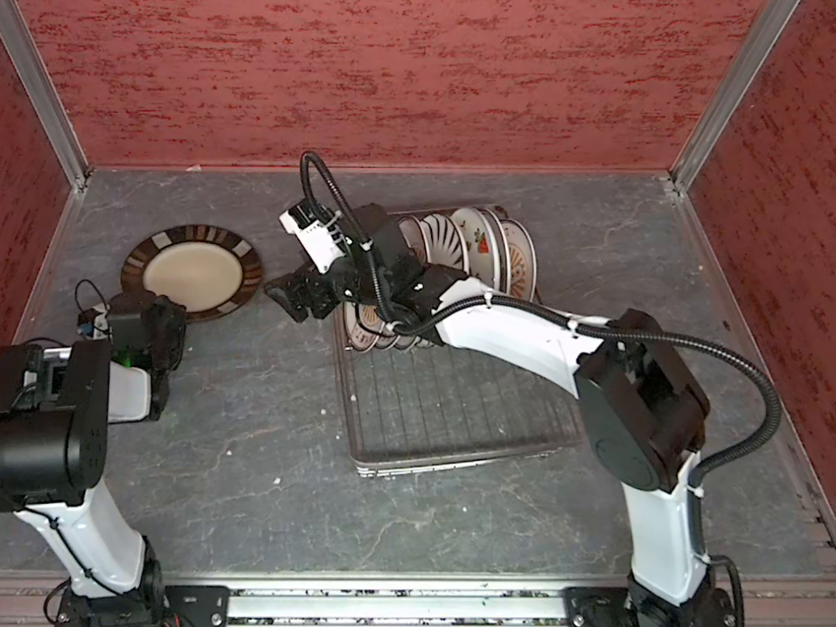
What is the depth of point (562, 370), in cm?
55.8
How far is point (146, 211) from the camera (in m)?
1.188
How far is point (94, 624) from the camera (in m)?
0.686
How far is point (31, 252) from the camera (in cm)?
111.4
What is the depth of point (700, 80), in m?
1.131
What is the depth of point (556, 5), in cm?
101.0
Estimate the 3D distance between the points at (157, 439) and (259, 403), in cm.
14.9
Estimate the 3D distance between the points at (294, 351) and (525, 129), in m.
0.607
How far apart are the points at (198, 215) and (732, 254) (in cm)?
97.9
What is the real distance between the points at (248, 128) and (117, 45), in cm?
26.6
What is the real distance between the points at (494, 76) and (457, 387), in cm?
54.0
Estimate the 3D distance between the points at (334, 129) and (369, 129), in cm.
6.7
